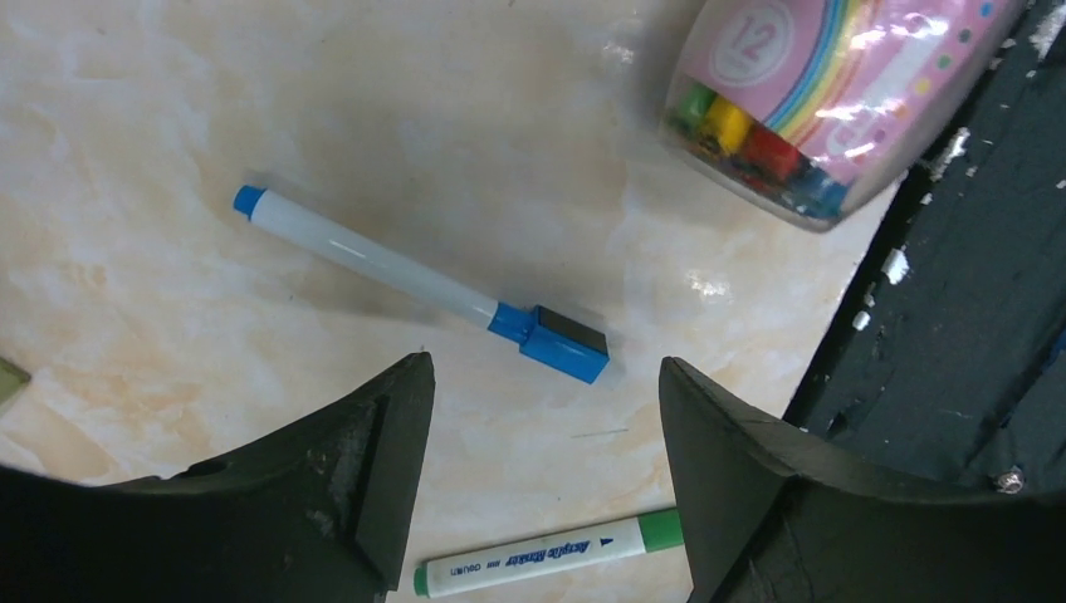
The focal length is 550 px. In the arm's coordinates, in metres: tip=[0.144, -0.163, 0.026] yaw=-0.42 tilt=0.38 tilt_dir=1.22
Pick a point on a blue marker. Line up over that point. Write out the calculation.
Blue marker: at (377, 266)
Where the gripper would land: (542, 359)
Error right in the picture: about -0.046 m
Error up in the picture: about 0.024 m
Picture right, in the arm's axes = (cos(yaw), sin(yaw)) = (cos(-0.42), sin(-0.42)) = (0.913, -0.408)
Picture up, in the arm's axes = (-sin(yaw), cos(yaw)) = (0.408, 0.913)
Move = error right * picture right + error up * picture up = -0.046 * (0.913, -0.408) + 0.024 * (0.408, 0.913) = (-0.032, 0.041) m
Target = tip + move = (0.144, -0.163) + (-0.032, 0.041) = (0.112, -0.122) m
Length of the move = sqrt((-0.032)^2 + 0.041^2) = 0.052 m
Already lined up (within 0.02 m)? 0.052 >= 0.02, so no
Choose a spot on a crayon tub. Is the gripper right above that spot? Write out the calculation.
Crayon tub: at (830, 88)
Where the gripper would land: (542, 359)
Error right in the picture: about 0.049 m
Error up in the picture: about 0.077 m
Picture right, in the arm's axes = (cos(yaw), sin(yaw)) = (cos(-0.42), sin(-0.42)) = (0.913, -0.408)
Picture up, in the arm's axes = (-sin(yaw), cos(yaw)) = (0.408, 0.913)
Move = error right * picture right + error up * picture up = 0.049 * (0.913, -0.408) + 0.077 * (0.408, 0.913) = (0.076, 0.050) m
Target = tip + move = (0.144, -0.163) + (0.076, 0.050) = (0.220, -0.113) m
Length of the move = sqrt(0.076^2 + 0.050^2) = 0.091 m
Lined up (within 0.02 m)? 0.091 >= 0.02, so no
